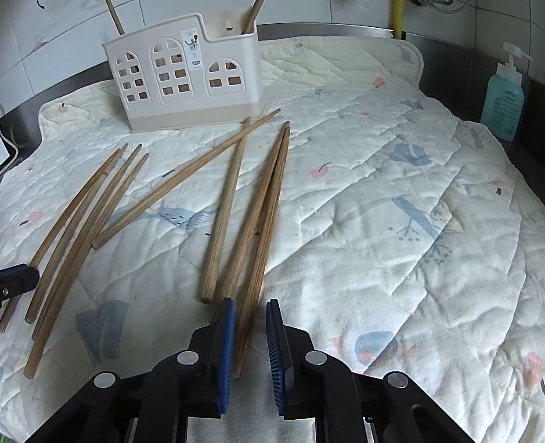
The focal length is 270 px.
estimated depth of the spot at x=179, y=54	0.253 m
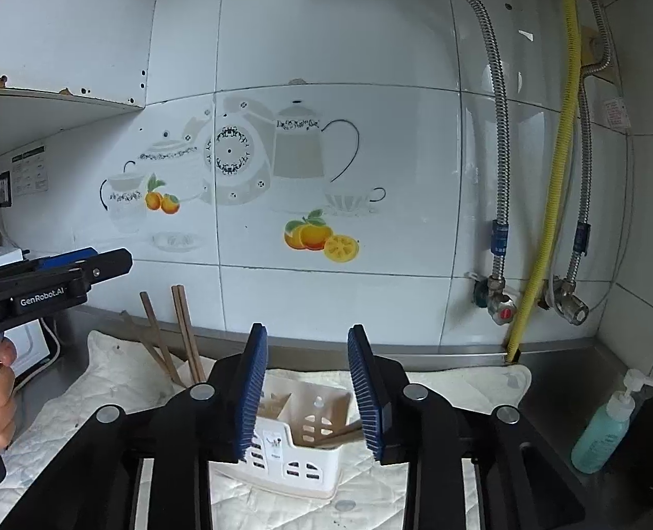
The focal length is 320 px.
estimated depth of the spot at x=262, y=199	0.414 m
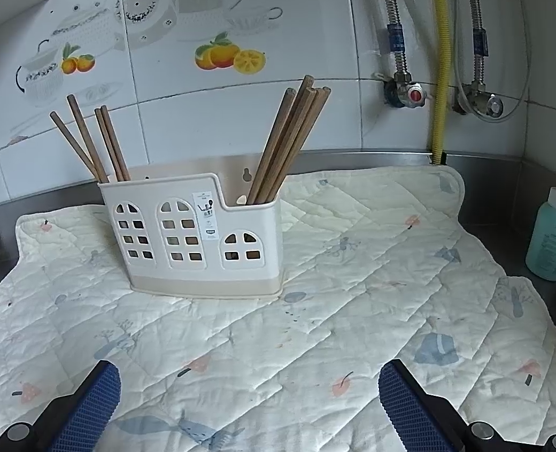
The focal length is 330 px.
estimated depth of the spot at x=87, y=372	0.255 m
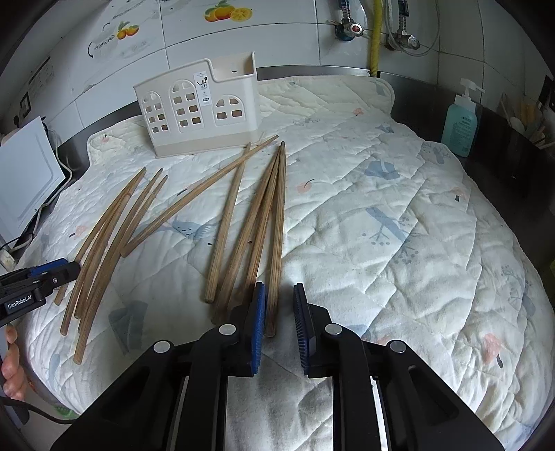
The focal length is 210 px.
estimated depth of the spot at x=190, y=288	0.135 m
